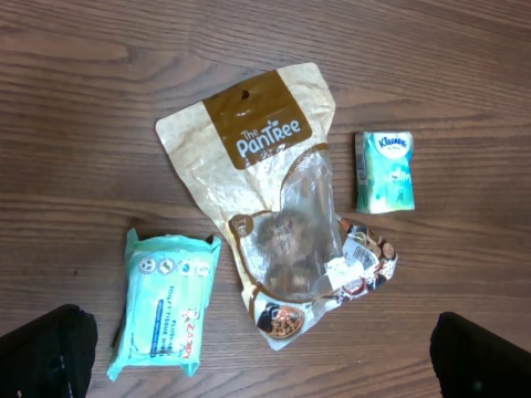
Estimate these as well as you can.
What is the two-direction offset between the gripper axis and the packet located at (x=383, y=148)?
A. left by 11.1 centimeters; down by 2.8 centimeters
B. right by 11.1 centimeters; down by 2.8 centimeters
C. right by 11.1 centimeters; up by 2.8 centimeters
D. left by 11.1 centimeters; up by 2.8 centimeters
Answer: B
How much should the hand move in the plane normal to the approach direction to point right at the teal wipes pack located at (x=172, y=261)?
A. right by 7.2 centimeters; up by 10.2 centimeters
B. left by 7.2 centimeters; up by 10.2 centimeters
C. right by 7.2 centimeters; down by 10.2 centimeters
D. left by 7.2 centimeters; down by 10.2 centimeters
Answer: D
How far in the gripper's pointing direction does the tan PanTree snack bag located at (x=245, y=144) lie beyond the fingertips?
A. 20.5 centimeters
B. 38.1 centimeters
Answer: A
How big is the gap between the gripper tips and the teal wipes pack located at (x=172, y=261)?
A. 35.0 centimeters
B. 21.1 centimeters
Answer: B
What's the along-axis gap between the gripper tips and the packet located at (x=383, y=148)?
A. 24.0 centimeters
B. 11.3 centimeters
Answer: A
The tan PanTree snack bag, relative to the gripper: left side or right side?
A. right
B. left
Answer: B
